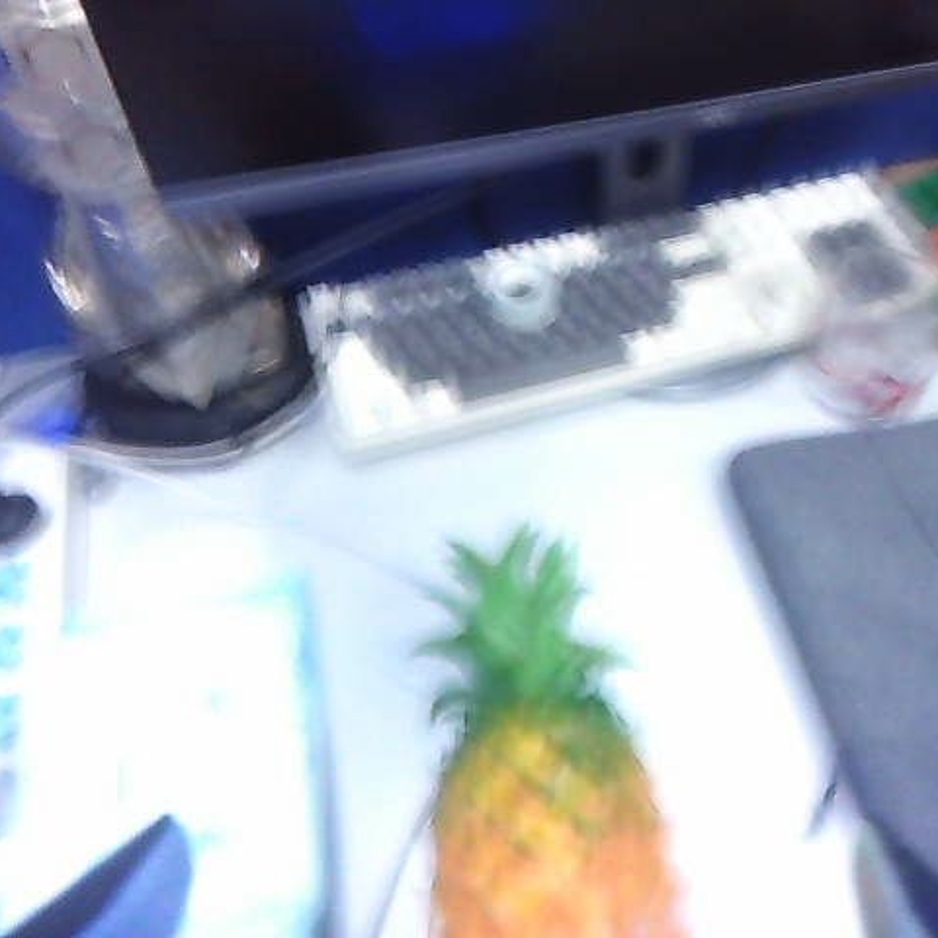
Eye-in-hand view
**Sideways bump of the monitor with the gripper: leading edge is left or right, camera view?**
left

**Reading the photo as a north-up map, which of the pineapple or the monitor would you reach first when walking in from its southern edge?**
the pineapple

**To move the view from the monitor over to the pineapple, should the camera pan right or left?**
right

